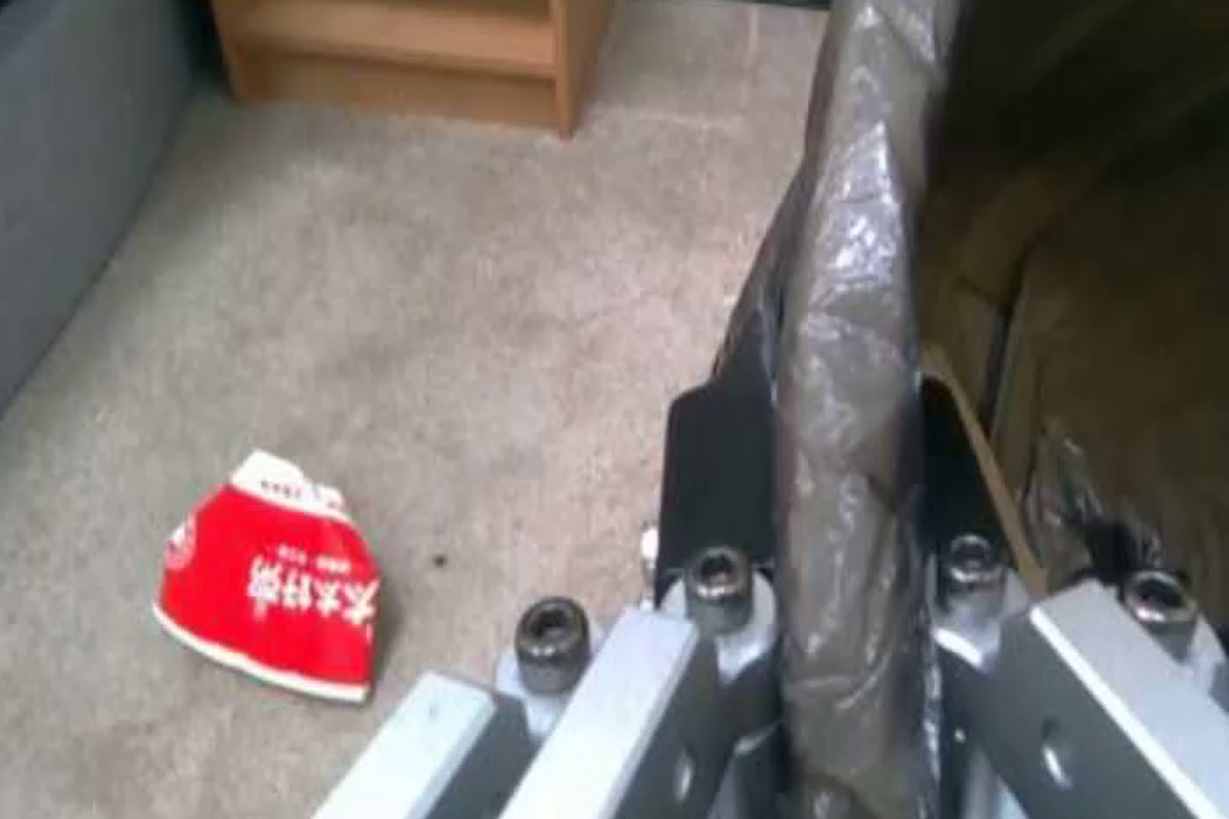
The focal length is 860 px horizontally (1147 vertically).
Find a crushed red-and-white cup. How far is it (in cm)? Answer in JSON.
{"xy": [270, 572], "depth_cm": 56.8}
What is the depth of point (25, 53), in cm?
69.3
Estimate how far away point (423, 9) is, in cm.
102.0
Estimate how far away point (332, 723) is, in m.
0.558
